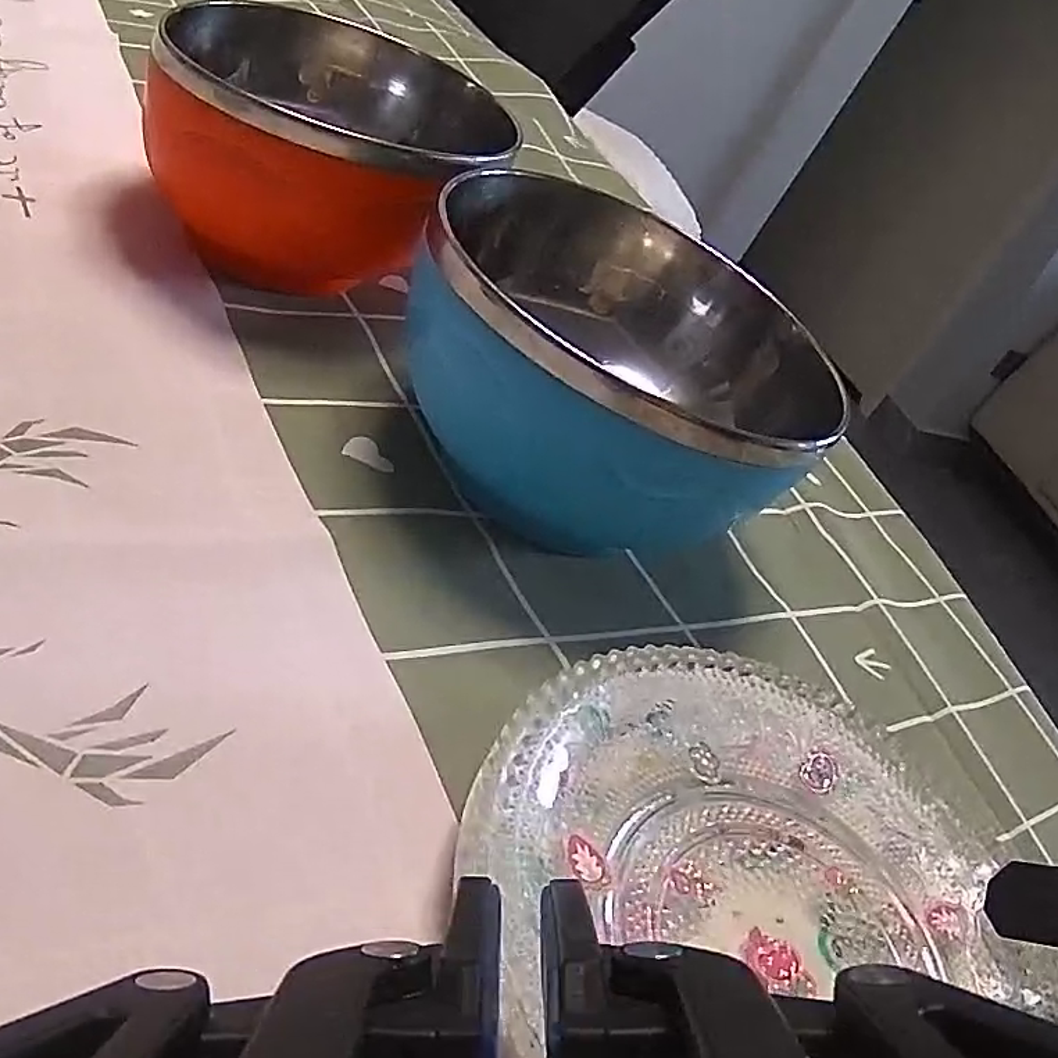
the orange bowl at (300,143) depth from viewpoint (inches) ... 10.2
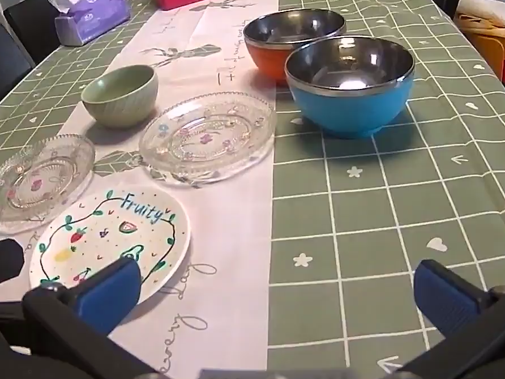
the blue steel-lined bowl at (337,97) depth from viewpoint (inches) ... 14.3
